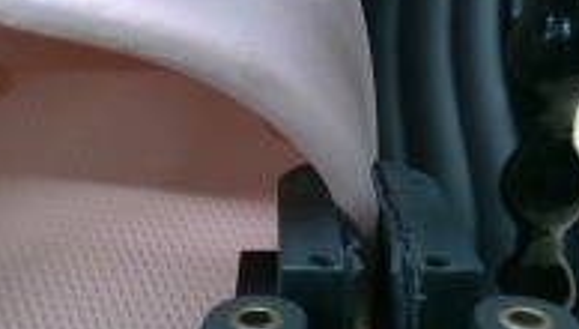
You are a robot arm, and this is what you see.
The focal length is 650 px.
Who's closer to the camera, pixel <473, 79> or pixel <79, 255>?
=> pixel <79, 255>
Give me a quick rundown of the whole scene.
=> A dark two-jaw gripper is pinching the narrowed end of a smooth, pale, flexible item. Behind it on the left is a pinkish surface, and on the right are dark ribbed folds and a glossy black, bulbous object.
Guess how far pixel <383, 79> is from the lens.
=> 23.3 cm
So how far away from us is pixel <458, 76> in this picture?
=> 22.3 cm
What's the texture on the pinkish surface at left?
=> It has a fine, regular pattern of small dots or dimples.
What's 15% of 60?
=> 15% of 60 is 9.
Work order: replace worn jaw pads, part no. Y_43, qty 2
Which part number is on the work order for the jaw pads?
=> The part number is Y_43.
which is deeper pixel <482, 73> or the point at pixel <34, 115>
=> pixel <482, 73>
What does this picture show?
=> A close-up of dark gripper jaws holding a pale, sheet-like item over a pinkish surface.
